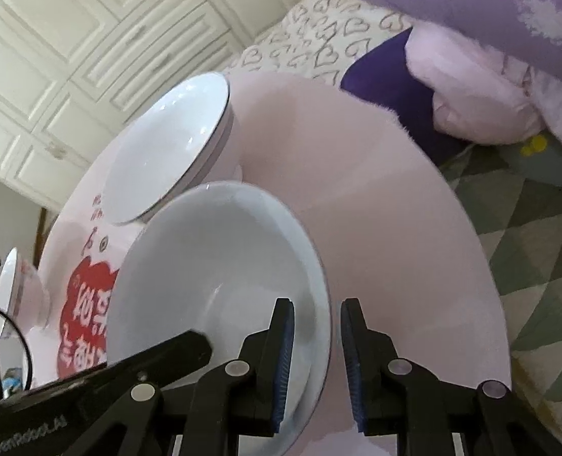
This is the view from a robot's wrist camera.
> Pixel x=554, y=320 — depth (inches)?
11.2 in
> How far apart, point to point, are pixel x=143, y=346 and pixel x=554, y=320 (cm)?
46.5 cm
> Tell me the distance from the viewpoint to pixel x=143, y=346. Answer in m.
0.144 m
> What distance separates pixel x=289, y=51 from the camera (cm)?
97.9 cm
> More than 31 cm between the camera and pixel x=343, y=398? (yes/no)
no
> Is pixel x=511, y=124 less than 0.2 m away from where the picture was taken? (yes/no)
no
